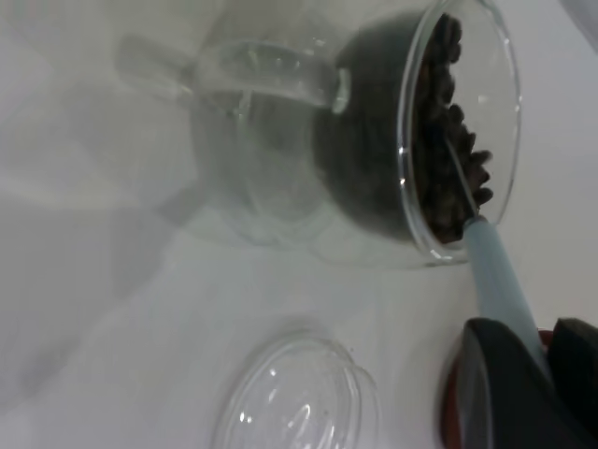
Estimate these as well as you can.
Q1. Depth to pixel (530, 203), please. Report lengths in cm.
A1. Approximately 46.6cm.

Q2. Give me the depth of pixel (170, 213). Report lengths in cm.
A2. Approximately 20.0cm.

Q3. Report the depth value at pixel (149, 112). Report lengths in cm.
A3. Approximately 19.0cm.

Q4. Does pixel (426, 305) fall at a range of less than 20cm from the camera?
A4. Nope.

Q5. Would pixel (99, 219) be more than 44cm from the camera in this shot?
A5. Nope.

